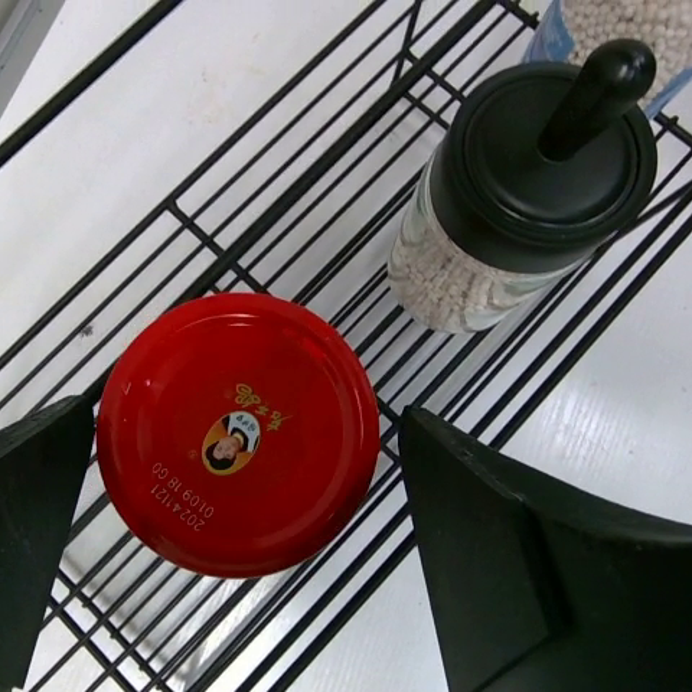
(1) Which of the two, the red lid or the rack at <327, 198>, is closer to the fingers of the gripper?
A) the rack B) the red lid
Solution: B
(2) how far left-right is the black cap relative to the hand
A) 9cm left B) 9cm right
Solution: B
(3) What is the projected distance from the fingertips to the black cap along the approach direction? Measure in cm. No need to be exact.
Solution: 6cm
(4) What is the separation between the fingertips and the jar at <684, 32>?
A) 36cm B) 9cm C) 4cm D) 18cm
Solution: D
